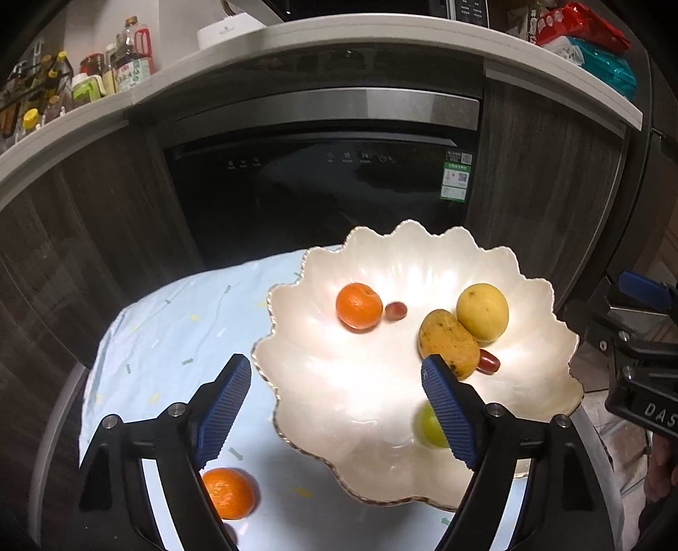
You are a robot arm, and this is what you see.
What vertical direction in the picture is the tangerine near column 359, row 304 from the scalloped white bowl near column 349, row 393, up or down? up
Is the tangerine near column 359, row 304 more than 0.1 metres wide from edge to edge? nope
